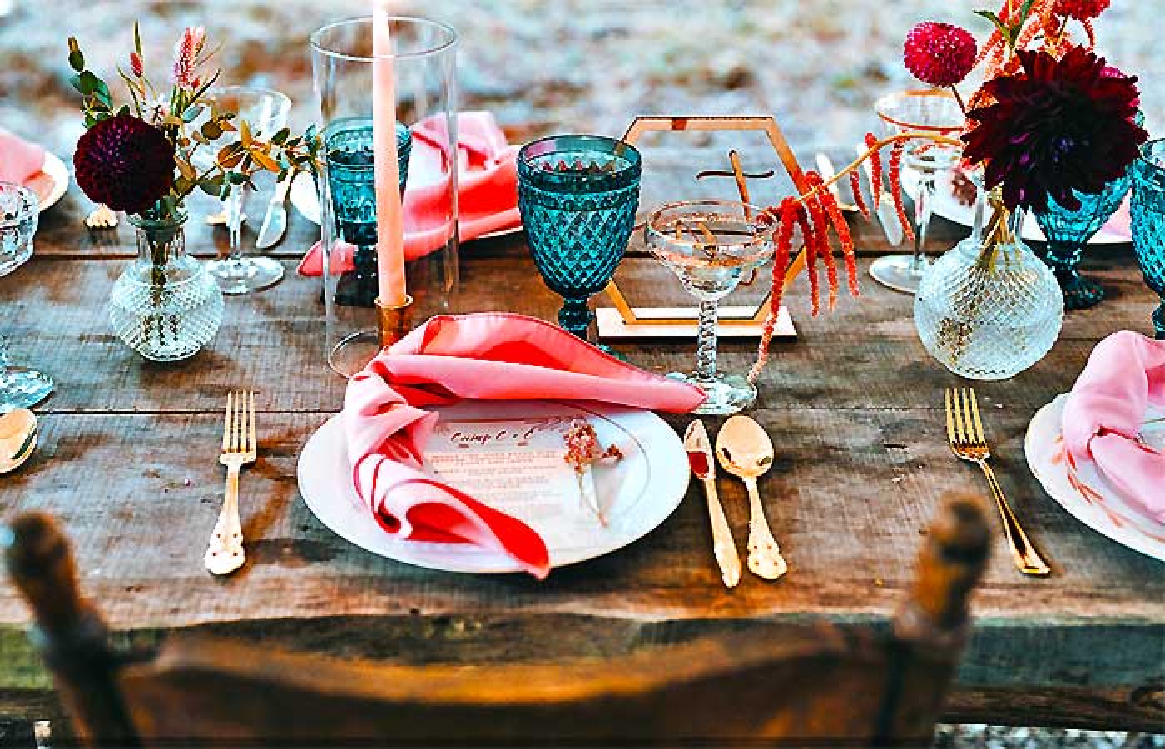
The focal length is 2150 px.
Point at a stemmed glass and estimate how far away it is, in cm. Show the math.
Position in the image: (711, 278)
Endpoints: (704, 200), (721, 415)
Span in the image = sqrt((721 - 704)^2 + (415 - 200)^2) = 216 px
True span: about 16.2 cm
Distance = focal length * true span / span in the image = 2150 * 16.2 / 216 = 161.2 cm
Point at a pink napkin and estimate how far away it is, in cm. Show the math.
Position in the image: (473, 376)
Endpoints: (353, 473), (613, 357)
Span in the image = sqrt((613 - 353)^2 + (473 - 357)^2) = 285 px
True span: about 20.7 cm
Distance = focal length * true span / span in the image = 2150 * 20.7 / 285 = 156.2 cm
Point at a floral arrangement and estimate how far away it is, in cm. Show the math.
Position in the image: (168, 135)
Endpoints: (85, 122), (315, 158)
Span in the image = sqrt((315 - 85)^2 + (158 - 122)^2) = 233 px
True span: about 17.4 cm
Distance = focal length * true span / span in the image = 2150 * 17.4 / 233 = 160.6 cm
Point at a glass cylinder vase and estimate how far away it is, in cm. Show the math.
Position in the image: (358, 183)
Endpoints: (358, 370), (395, 17)
Span in the image = sqrt((395 - 358)^2 + (370 - 17)^2) = 355 px
True span: about 28.4 cm
Distance = focal length * true span / span in the image = 2150 * 28.4 / 355 = 172.0 cm
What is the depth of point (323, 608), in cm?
138.1
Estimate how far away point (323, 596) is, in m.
1.390
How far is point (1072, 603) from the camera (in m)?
1.393
